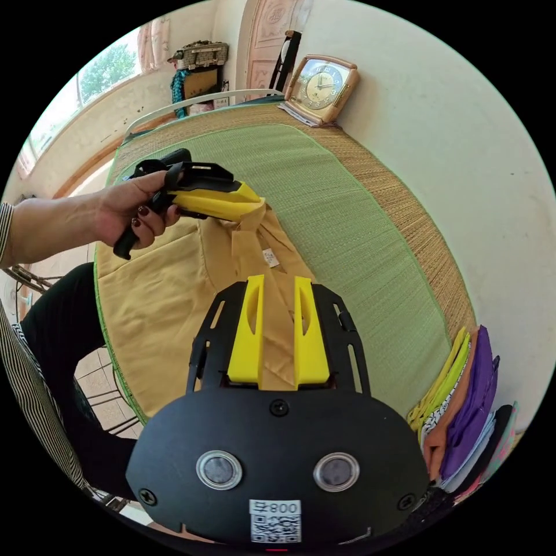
Please tell me the depth of point (399, 393) as seen from the camera. Report lengths in millimetres. Leave out the unit.
250
How far do you reckon point (399, 393) is from point (388, 401) in millimetres? Leave out the unit.
36
Can you tell how far point (261, 409) is from the camera in millimetres? Leave out the unit.
44
Please report the distance between the lens and point (193, 306). Report lengths in millimetres. Leave out the unit.
243
